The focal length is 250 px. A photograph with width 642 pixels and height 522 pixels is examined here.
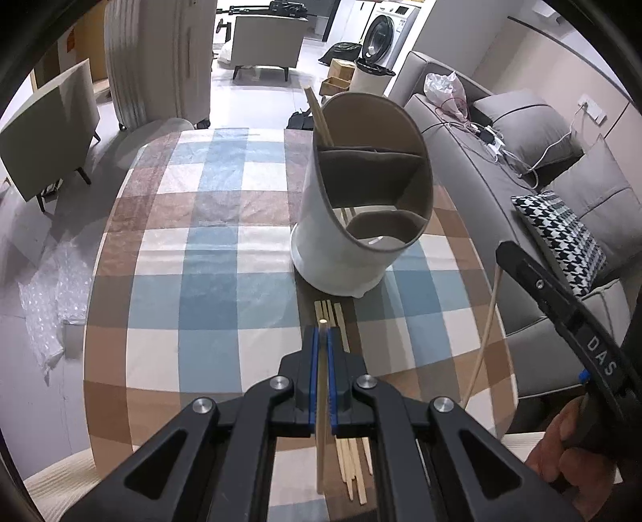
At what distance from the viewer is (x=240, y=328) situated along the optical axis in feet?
0.760

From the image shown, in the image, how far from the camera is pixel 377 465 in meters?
0.049

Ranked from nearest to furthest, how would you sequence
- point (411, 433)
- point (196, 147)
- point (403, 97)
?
point (411, 433)
point (196, 147)
point (403, 97)

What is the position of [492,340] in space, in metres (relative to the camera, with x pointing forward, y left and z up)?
(0.302, -0.264, -0.102)

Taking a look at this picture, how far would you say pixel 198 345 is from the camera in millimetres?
213

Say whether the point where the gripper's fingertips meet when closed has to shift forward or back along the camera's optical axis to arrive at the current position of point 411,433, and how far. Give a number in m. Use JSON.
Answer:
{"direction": "back", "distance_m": 0.079}

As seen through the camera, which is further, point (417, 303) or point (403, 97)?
point (403, 97)

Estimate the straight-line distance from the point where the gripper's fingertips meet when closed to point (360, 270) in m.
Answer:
0.098

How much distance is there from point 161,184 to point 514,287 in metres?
0.741

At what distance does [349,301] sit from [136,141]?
77.4cm

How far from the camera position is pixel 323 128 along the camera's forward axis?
0.153 meters

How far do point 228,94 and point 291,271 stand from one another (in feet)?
4.458

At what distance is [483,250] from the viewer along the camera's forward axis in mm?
566

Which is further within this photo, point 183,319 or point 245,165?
point 245,165

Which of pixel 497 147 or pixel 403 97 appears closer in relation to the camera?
pixel 497 147

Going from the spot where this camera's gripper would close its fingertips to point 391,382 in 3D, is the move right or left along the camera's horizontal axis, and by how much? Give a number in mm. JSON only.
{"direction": "right", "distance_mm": 77}

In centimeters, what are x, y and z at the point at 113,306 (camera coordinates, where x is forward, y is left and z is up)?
(19.9, 22.8, -3.6)

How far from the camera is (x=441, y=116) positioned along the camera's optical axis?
677 millimetres

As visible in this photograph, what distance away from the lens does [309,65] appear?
152.4 centimetres

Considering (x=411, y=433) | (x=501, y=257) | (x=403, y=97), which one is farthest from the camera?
(x=403, y=97)

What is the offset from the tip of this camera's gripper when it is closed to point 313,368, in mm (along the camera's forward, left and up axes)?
(-43, 3, 0)

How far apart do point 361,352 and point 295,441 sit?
0.116m

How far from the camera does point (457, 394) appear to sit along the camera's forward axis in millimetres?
252

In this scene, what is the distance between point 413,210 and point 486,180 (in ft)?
1.794

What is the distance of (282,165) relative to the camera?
34.9cm

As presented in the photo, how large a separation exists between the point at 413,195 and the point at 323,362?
0.171 metres

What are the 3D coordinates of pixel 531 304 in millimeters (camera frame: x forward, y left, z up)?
(420, -497, -71)
